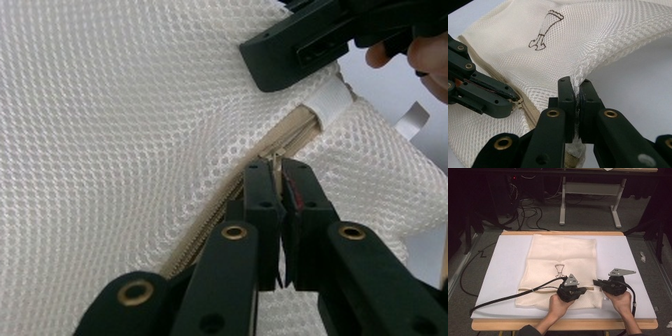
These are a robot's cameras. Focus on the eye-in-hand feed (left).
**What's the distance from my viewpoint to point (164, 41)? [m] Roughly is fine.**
0.14 m

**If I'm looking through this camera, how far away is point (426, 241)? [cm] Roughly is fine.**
18 cm

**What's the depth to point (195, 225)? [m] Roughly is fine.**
0.11 m

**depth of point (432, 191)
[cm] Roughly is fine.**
15 cm

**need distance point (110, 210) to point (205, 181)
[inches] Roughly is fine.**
2 in

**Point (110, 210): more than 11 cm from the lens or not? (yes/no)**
Yes

